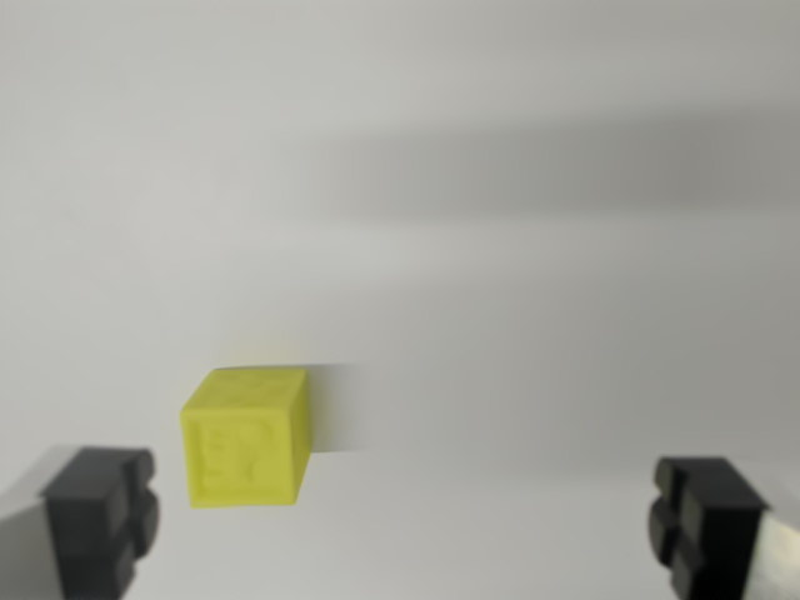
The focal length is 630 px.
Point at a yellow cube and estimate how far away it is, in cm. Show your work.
Position in the image: (245, 425)
Endpoints: (244, 369), (248, 504)
Span in pixels = √((248 - 244)² + (504 - 369)²) = 135 px
Physical span ≈ 7.4 cm
Depth = focal length · physical span / span in pixels = 630 · 7.4 / 135 = 34.5 cm
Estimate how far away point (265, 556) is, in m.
0.39
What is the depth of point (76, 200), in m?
0.34
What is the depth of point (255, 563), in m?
0.39
